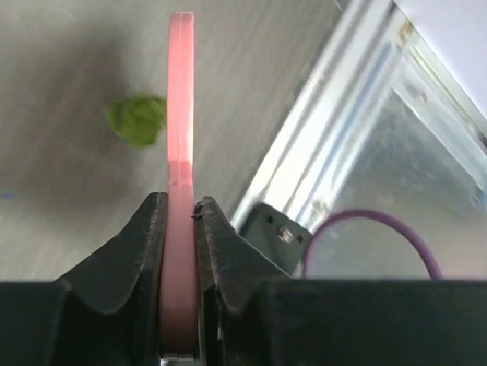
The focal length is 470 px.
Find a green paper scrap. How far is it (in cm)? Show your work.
Location: (134, 116)
Edge pixels: (135, 94), (135, 148)
Size in the image = 148 - 94 = 54 px
Real size: about 3.4 cm
Depth = focal length * real size / size in the image = 470 * 3.4 / 54 = 29.6 cm
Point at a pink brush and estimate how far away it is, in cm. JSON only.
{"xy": [179, 270], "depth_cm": 11.3}
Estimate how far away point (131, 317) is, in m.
0.067
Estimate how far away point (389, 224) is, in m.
0.463
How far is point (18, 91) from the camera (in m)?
0.273
